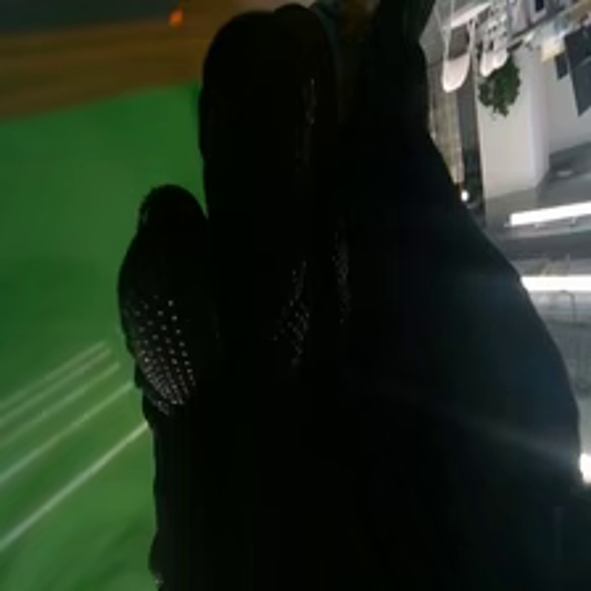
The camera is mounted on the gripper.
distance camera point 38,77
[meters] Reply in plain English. Maybe 0.28 meters.
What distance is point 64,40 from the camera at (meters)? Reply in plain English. Roughly 0.26 meters.
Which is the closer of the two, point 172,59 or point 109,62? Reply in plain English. It's point 109,62.
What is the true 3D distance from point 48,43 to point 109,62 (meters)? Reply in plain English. Straight line: 0.06 meters.
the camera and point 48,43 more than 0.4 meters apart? nope
